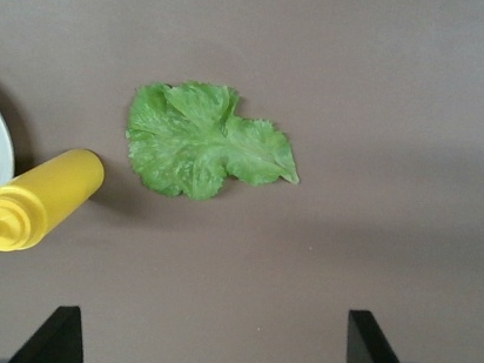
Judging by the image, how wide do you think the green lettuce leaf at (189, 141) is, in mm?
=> 100 mm
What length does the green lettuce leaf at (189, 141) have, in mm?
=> 140 mm
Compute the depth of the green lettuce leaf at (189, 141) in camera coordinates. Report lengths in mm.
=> 426 mm
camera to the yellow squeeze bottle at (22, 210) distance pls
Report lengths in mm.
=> 303 mm
